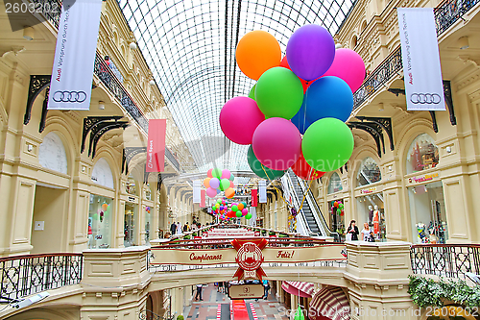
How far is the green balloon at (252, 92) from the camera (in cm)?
681.1
